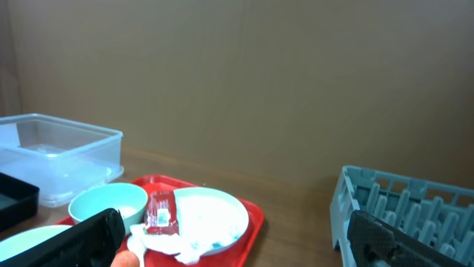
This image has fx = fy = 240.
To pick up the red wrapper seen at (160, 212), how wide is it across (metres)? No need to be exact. 0.05
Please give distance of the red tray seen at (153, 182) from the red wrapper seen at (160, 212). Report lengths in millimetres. 184
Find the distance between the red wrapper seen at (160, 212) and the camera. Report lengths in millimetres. 393
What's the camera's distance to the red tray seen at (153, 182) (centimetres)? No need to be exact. 56
